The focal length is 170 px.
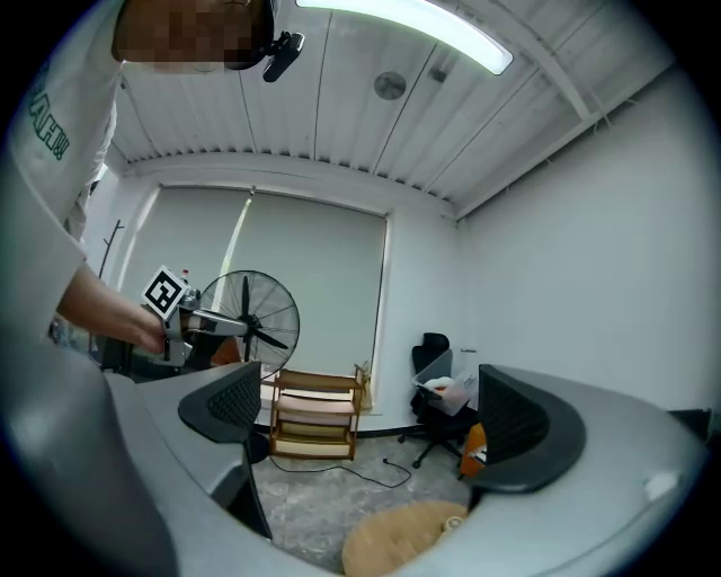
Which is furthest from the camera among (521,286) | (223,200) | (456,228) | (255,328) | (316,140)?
(456,228)

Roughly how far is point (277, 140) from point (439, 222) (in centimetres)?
220.0

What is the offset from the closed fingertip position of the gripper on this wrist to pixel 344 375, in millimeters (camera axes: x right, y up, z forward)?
(-173, -834, 1481)

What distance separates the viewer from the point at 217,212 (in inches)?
63.04

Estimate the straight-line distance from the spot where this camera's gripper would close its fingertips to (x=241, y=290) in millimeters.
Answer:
1255

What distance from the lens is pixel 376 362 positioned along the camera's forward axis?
1617 millimetres

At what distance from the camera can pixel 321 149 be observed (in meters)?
1.540

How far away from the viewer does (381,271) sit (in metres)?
1.942

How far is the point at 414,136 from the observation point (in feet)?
4.215

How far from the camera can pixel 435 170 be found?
1638mm

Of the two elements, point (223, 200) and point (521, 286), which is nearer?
point (521, 286)

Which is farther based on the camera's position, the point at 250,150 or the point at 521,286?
the point at 250,150

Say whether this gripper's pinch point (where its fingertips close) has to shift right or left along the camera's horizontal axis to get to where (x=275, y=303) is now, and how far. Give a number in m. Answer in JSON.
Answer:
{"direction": "left", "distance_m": 0.601}

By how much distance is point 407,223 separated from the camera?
1.938 meters

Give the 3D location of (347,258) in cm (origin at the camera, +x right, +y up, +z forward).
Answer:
(-16.2, 31.9, 186.7)

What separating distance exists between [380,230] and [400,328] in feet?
3.943

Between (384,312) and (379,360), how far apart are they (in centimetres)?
47.4

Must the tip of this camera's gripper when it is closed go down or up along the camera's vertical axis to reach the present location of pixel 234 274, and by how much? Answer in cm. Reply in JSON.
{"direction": "up", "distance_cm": 14.4}

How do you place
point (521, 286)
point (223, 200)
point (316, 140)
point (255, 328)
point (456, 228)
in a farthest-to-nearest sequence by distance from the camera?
point (456, 228) > point (223, 200) > point (316, 140) > point (521, 286) > point (255, 328)

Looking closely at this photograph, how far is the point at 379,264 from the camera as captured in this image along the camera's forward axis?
6.412 ft

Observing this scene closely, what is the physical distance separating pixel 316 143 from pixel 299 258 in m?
1.268

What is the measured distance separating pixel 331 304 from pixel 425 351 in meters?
1.059

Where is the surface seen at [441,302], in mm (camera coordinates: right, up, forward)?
(893, -173, 1823)

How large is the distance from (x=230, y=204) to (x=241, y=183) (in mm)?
301

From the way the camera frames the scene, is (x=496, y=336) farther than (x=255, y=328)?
Yes

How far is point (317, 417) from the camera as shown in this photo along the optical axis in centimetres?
131.3

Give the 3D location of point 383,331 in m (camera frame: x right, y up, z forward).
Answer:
(0.210, -0.437, 1.630)
